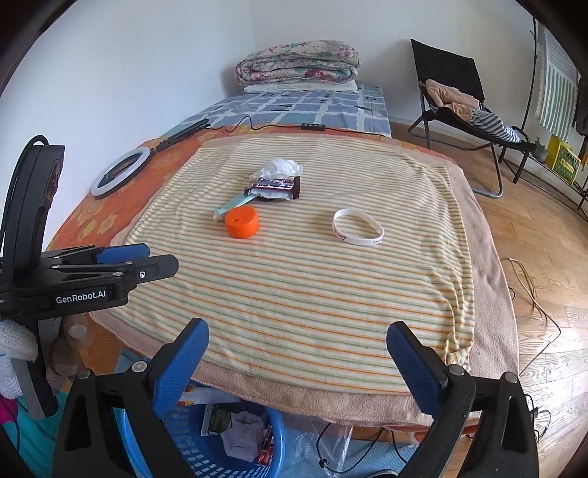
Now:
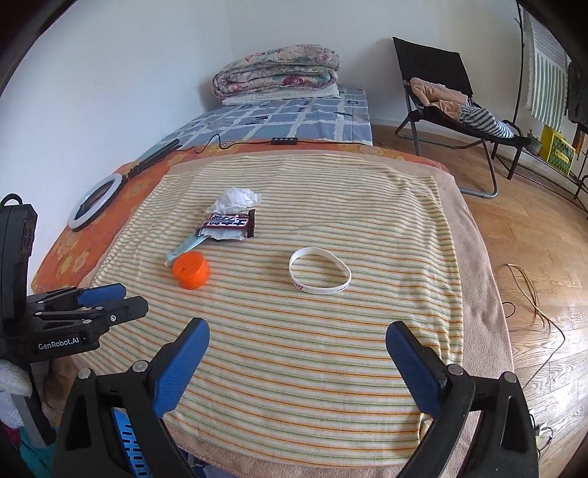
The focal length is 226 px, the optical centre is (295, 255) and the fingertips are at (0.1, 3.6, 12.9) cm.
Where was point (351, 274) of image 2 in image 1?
[383, 231]
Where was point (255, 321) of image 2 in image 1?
[306, 264]
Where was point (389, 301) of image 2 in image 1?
[414, 255]
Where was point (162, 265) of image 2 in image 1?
[210, 219]
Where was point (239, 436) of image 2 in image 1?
[292, 366]
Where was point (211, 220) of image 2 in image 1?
[259, 182]
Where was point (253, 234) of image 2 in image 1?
[298, 196]
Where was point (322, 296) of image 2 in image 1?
[361, 247]
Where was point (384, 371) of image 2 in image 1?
[414, 307]
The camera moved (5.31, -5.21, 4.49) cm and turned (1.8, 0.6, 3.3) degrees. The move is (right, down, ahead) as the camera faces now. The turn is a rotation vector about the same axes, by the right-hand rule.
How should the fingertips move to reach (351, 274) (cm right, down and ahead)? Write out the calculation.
Same point in image 1: (383, 231)
Lens distortion: small
Without the rotation = (383, 231) rotated by (-1.8, -0.6, -3.3) degrees = (379, 233)
Parallax in y = 233 − 274 = -41 px
Pixels from centre = 233 − 255 = -22 px
Depth = (focal length × move down − pixels from centre × move ahead) / parallax = (226 × (-5.21) − (-22) × 4.49) / (-41) = (-1177.46 − (-98.78)) / (-41) = -1078.68 / (-41) = 26.3 cm
Right of the camera = (x − centre x) × depth / focal length = (351 − 295) × 26.3 / 226 = 6.5 cm
Down from the camera = (y − centre y) × depth / focal length = (274 − 255) × 26.3 / 226 = 2.2 cm
From the fingertips = (right, down, depth) − fingertips = (6.5, 2.2, 26.3) − (0.1, 3.6, 12.9) = (6.4, -1.4, 13.4) cm
Between the fingers? no
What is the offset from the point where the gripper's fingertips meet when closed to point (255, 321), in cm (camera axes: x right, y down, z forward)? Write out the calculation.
Same point in image 1: (306, 264)
Lens distortion: too large to triangulate
Estimated depth ≈ 23.1 cm
Right of the camera ≈ -4.2 cm
Down from the camera ≈ 7.0 cm
From the fingertips = (right, down, depth) − fingertips = (-4.2, 7.0, 23.1) − (0.1, 3.6, 12.9) = (-4.3, 3.4, 10.2) cm
Between the fingers? no
